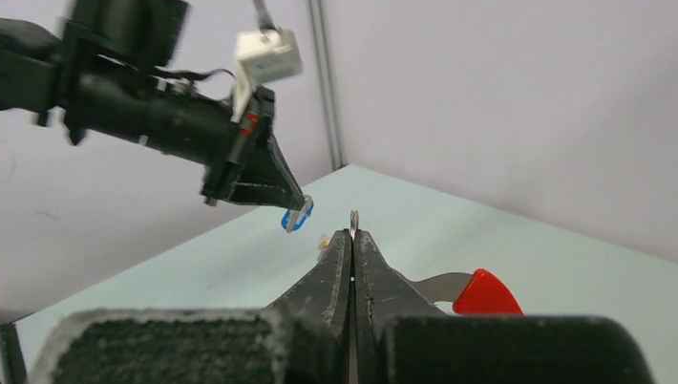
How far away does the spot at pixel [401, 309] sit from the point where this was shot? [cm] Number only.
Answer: 7.9
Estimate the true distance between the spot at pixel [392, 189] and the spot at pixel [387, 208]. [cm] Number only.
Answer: 8.3
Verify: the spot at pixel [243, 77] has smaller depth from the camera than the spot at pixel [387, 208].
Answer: yes
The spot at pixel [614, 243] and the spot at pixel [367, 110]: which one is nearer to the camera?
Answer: spot at pixel [614, 243]
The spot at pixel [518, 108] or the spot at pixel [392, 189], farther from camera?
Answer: spot at pixel [392, 189]
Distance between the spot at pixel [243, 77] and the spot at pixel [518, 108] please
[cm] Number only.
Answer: 49.3
